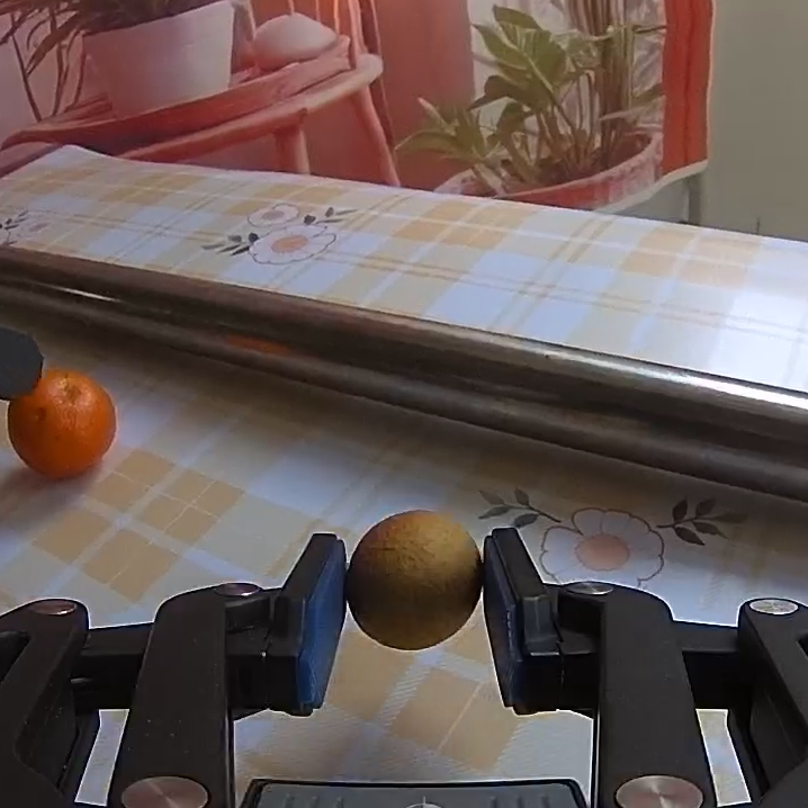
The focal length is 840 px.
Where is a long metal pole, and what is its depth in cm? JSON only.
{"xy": [736, 433], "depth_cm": 20.2}
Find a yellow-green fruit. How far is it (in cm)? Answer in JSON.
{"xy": [418, 565], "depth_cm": 12.3}
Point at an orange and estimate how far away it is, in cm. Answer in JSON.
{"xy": [61, 429], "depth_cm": 24.4}
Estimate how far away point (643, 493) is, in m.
0.219
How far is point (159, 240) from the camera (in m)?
0.411
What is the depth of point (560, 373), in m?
0.225
